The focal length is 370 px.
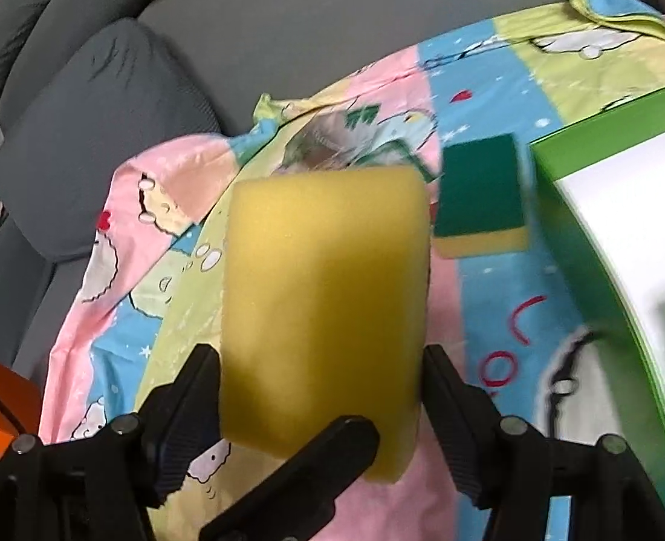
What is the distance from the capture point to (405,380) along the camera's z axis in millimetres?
97

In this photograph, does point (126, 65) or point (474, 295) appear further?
point (126, 65)

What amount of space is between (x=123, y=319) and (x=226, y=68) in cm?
44.9

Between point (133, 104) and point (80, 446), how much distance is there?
54.9 cm

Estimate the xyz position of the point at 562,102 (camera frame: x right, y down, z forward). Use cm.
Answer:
(21.5, -15.2, 26.9)

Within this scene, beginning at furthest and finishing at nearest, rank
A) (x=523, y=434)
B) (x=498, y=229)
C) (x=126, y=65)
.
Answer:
(x=126, y=65)
(x=498, y=229)
(x=523, y=434)

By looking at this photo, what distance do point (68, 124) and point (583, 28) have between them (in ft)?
2.594

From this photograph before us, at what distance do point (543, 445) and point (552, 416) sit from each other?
123mm

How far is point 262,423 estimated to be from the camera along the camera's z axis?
109mm

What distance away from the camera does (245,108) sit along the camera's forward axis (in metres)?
0.614

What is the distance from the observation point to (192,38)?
0.529m

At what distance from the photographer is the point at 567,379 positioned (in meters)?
0.165

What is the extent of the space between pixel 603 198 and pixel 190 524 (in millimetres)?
388

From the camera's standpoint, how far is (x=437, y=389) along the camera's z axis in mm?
95

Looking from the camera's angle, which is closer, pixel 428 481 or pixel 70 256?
pixel 428 481

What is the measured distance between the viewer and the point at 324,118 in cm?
34.4

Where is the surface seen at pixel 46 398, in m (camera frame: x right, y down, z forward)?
(-0.405, 0.188, 0.390)

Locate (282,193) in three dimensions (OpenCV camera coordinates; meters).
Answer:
(-0.015, -0.023, 0.112)

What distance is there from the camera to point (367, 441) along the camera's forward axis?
89 millimetres

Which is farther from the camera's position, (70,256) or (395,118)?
(70,256)

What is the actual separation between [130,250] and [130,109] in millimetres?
217

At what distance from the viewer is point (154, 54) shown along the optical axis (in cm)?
46.4

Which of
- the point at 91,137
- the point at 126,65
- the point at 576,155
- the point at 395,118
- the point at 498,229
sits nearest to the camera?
the point at 576,155
